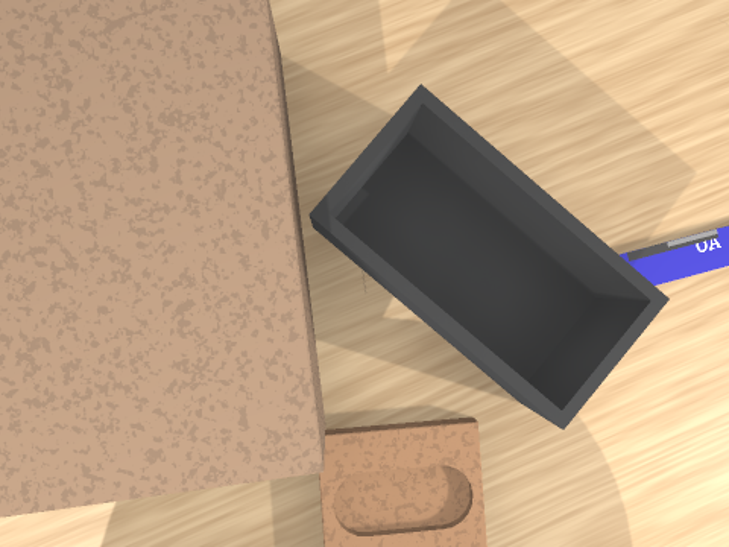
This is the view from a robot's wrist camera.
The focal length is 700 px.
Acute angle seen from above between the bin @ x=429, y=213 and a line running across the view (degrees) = 40
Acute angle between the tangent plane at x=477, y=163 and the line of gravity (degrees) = 0
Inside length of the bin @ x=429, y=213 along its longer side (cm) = 12.4
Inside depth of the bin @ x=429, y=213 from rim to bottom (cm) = 6.0
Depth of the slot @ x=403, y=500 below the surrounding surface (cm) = 0.6
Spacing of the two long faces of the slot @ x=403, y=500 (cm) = 3.0
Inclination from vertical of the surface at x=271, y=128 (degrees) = 89
